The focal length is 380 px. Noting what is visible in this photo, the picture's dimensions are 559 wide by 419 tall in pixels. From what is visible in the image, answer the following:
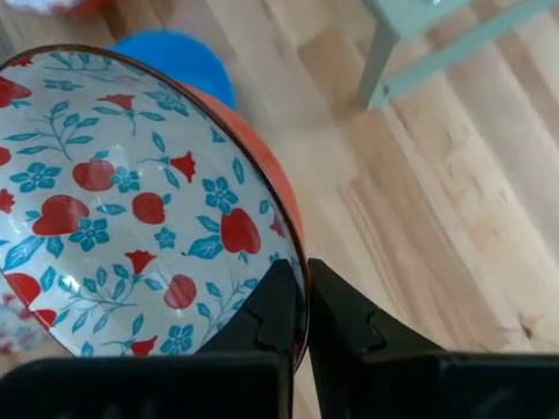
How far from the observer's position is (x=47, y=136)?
0.131 meters

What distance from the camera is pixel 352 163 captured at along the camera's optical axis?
1.019 ft

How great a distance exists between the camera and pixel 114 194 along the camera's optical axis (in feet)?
0.482

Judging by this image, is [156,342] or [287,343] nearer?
[287,343]

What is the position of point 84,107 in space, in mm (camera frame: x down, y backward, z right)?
(-34, -123, -66)

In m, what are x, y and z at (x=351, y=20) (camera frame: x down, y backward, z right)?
(-0.156, -0.311, 0.059)

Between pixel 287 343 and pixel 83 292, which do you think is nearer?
pixel 287 343

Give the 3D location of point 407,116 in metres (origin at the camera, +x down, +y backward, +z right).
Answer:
(-0.074, -0.306, 0.102)

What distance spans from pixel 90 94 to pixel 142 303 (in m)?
0.084

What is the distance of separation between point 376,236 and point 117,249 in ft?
0.699

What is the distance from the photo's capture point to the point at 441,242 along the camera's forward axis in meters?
0.303

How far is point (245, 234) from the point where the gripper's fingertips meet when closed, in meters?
0.036

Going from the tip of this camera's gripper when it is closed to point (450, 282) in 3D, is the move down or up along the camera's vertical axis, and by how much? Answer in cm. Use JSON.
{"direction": "down", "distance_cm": 3.9}

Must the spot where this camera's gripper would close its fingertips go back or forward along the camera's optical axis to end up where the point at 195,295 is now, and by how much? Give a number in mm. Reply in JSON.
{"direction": "forward", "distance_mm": 44}

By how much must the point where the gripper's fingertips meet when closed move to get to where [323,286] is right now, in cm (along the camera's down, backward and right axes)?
(-0.1, 2.5, 0.4)

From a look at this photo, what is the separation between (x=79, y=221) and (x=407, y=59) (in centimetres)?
27.2

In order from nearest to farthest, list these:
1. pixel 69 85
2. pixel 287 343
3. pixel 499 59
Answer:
pixel 287 343, pixel 69 85, pixel 499 59

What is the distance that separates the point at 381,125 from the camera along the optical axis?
0.308 meters

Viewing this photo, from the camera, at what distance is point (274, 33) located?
31.7cm

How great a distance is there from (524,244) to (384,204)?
0.110 meters

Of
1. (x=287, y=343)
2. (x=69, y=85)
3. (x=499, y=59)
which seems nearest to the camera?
(x=287, y=343)

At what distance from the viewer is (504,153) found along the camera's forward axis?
0.980 ft

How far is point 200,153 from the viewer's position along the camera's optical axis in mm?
130

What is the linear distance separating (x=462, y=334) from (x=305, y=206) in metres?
0.160

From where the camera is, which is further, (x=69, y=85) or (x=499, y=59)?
(x=499, y=59)

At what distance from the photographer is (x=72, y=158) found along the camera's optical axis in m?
0.138

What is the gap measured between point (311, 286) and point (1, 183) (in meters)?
0.126
